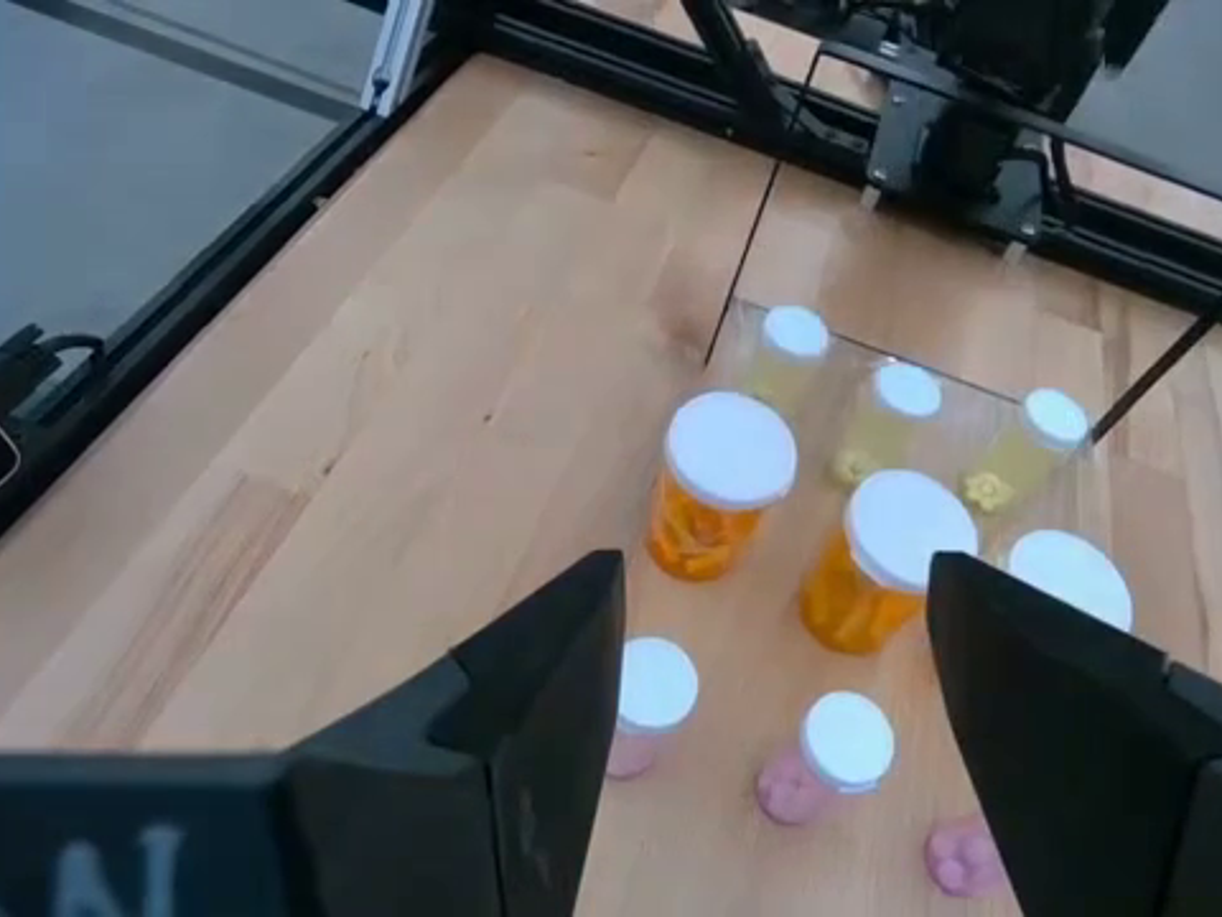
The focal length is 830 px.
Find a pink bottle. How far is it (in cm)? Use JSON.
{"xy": [836, 762], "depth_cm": 22.9}
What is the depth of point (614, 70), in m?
0.58
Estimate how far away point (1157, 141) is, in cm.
250.5
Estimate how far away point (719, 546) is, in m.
0.30
